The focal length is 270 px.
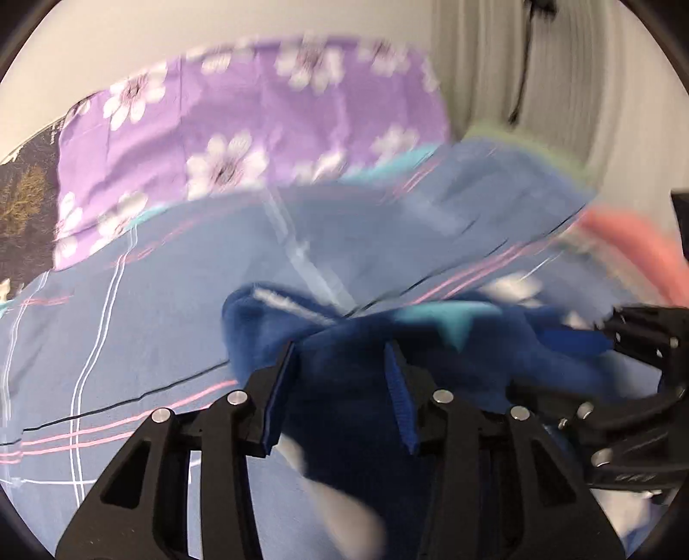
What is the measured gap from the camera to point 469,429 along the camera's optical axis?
59 millimetres

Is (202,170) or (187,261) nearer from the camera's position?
(187,261)

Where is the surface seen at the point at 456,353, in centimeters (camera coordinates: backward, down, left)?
(-11.7, 3.4, -5.5)

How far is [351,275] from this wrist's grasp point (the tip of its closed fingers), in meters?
0.174

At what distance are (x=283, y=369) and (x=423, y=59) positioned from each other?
1281mm

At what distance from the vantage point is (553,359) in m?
0.109

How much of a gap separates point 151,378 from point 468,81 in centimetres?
151.9

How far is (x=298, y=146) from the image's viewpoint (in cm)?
71.2

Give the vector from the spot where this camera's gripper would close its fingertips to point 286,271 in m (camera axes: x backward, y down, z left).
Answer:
(-0.185, -0.048, 0.066)

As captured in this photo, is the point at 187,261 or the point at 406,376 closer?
the point at 406,376

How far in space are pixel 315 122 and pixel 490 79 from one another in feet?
2.903

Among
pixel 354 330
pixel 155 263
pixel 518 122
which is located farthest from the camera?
pixel 518 122

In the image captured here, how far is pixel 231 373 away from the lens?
0.631 feet

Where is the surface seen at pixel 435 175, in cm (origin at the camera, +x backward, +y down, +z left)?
(-56.1, -25.0, -22.0)

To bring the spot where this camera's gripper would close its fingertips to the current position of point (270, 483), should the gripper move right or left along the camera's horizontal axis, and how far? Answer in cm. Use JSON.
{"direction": "left", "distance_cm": 4.5}

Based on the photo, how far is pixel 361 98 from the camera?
2.495 feet

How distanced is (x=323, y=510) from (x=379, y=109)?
3.337ft

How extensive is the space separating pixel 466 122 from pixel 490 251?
1113 mm

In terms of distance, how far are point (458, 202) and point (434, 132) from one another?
0.581m

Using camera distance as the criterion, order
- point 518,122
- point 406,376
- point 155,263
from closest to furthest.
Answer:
point 406,376
point 155,263
point 518,122

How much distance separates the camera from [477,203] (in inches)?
19.65

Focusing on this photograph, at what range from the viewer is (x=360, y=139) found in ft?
2.582

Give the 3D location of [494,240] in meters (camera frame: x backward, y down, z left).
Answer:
(-0.379, -0.068, -0.250)

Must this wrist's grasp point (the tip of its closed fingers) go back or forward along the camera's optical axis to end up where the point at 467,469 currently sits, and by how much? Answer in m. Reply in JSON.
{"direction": "back", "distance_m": 0.083}

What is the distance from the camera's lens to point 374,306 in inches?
10.00

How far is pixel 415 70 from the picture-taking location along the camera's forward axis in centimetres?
80.7

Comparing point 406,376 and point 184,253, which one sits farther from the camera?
point 184,253
